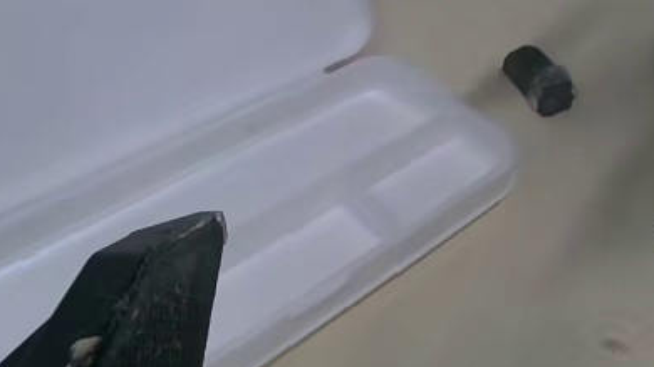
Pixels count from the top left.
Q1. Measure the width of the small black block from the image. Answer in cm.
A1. About 2.0 centimetres.

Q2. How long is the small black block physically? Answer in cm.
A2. About 3.6 centimetres.

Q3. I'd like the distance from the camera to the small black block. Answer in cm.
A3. About 28.8 centimetres.

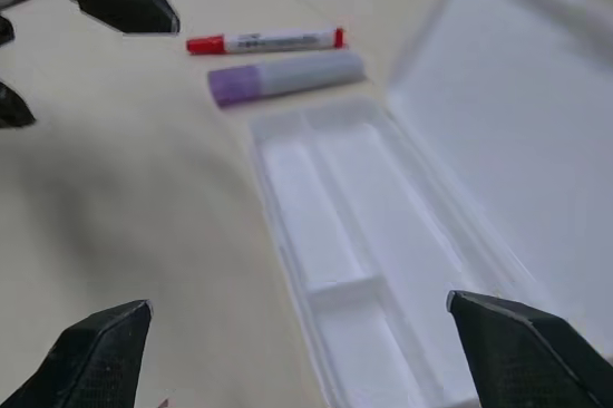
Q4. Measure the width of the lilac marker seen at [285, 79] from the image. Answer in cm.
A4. About 2.6 centimetres.

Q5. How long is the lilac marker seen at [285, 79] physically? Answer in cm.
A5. About 11.1 centimetres.

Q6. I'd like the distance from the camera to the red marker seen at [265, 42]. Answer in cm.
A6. About 35.4 centimetres.

